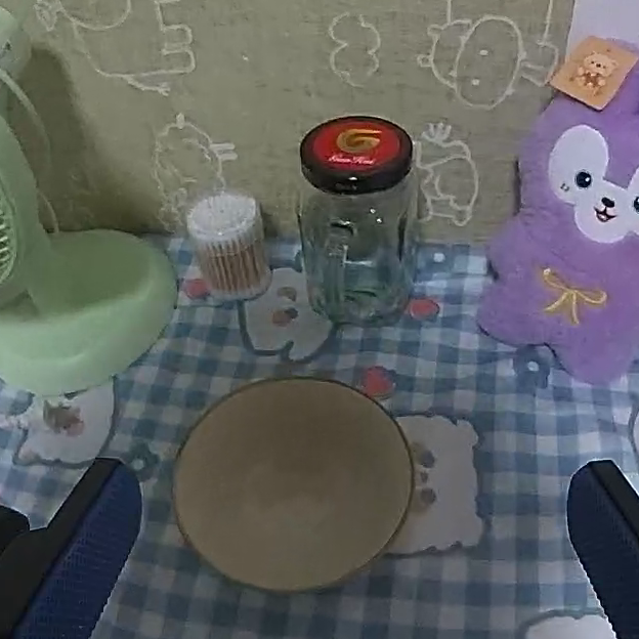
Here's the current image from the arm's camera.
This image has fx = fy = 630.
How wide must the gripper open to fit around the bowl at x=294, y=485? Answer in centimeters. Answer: Around 12.8 centimeters
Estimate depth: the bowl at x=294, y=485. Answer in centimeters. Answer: Around 35.2 centimeters
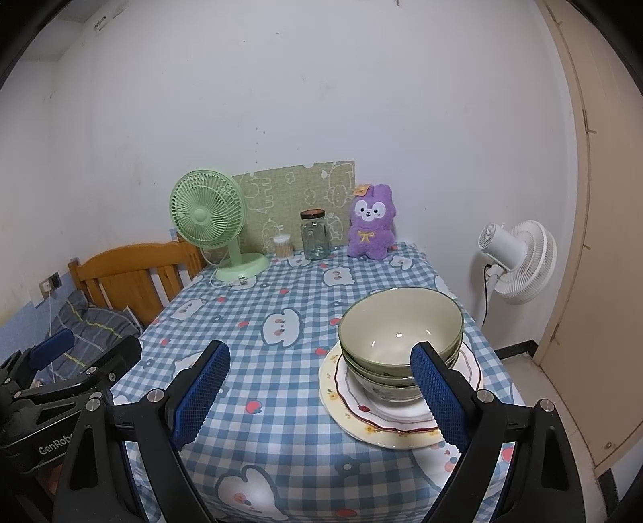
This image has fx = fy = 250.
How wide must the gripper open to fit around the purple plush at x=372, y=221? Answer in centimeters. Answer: Around 12.6 centimeters
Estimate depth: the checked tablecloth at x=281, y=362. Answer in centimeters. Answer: Around 37.6 centimeters
